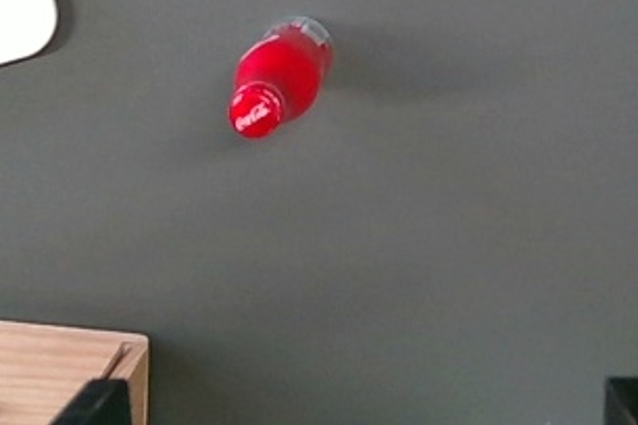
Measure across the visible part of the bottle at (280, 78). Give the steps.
Actual size ≈ 5.4 cm
Endpoints: (250, 49), (308, 106)
Apparent size = √((308 - 250)² + (106 - 49)²) = 81 px
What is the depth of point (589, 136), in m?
0.624
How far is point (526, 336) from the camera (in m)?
0.664
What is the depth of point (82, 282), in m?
0.641
